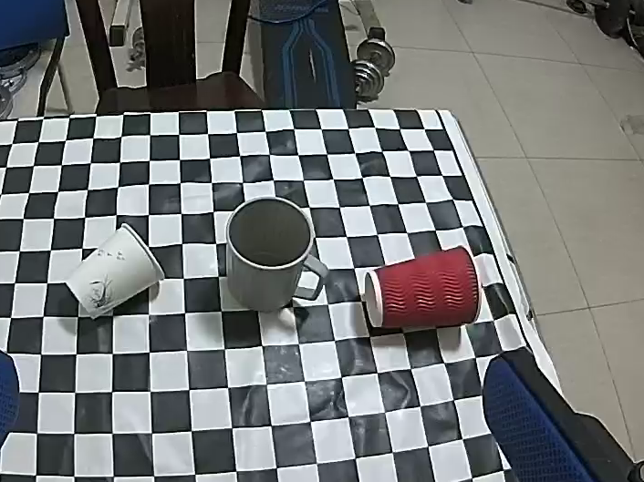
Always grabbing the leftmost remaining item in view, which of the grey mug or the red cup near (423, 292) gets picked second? the red cup
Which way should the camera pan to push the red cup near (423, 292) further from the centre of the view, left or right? left
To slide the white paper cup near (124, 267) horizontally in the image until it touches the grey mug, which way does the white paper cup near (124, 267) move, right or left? right
